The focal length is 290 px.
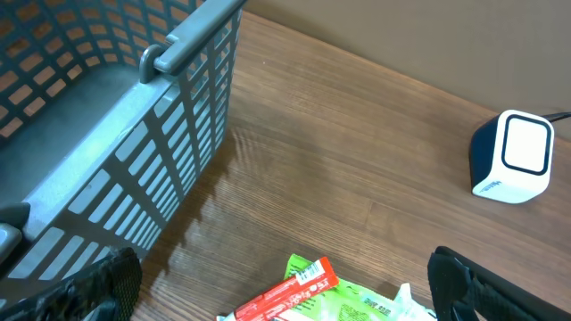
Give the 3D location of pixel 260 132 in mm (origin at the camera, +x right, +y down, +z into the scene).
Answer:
(-42, -46, 465)

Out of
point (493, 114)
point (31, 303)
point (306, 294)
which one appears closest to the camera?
point (31, 303)

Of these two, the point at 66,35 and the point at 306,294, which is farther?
the point at 66,35

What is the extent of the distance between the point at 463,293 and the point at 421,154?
45.2 cm

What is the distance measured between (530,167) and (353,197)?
26.3 centimetres

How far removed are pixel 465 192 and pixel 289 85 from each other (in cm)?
34.4

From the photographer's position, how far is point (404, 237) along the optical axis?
0.420 metres

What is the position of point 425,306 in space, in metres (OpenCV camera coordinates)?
(0.185, 0.193, 0.381)

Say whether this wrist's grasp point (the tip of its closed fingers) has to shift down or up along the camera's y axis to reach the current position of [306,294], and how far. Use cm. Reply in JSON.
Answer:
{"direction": "down", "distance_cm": 12.2}

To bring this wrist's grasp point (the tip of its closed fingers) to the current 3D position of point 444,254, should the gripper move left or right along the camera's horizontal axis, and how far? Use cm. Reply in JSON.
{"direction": "right", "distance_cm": 4.9}

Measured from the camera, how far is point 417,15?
467 millimetres

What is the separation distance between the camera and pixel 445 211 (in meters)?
0.447

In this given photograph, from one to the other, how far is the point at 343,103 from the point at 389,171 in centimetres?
14.3

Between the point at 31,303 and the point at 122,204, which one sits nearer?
the point at 31,303

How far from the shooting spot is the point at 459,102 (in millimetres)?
553

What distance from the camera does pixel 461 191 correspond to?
0.467 m

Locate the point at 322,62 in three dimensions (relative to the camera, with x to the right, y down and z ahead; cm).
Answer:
(6.9, -18.7, 55.1)

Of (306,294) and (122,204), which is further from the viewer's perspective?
(306,294)

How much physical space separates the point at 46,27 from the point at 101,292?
408mm

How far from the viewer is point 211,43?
21.1 centimetres

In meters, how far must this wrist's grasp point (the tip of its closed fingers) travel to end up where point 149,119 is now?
0.140

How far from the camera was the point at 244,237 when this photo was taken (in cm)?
38.9

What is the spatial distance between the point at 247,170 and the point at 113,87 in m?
0.228

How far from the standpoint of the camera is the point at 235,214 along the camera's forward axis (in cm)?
40.1

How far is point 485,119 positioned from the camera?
544 mm

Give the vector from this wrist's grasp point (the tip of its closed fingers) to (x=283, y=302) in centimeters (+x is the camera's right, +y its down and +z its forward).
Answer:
(-0.2, 13.0, 23.9)

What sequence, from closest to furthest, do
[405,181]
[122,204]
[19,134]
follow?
[122,204] → [19,134] → [405,181]
